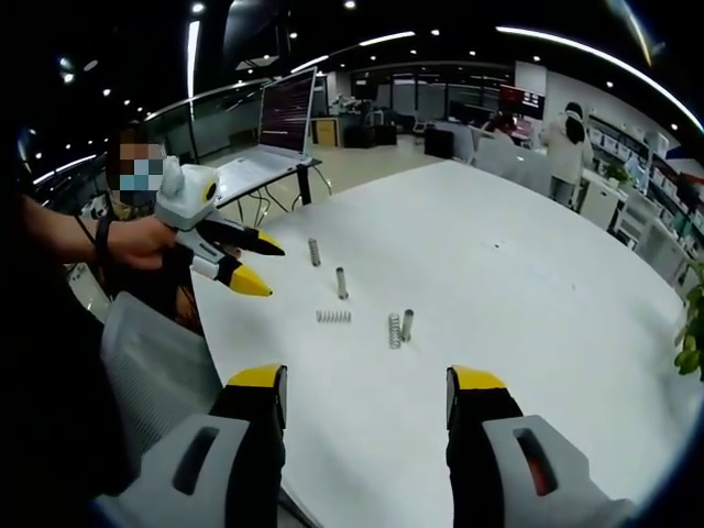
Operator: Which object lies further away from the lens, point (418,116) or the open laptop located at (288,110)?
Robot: point (418,116)
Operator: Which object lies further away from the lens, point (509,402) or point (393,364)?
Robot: point (393,364)
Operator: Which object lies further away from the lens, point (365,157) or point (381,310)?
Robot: point (365,157)
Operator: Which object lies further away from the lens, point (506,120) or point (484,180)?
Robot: point (506,120)
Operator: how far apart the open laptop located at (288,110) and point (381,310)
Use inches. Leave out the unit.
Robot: 21.9
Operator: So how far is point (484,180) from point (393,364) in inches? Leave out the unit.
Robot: 34.2
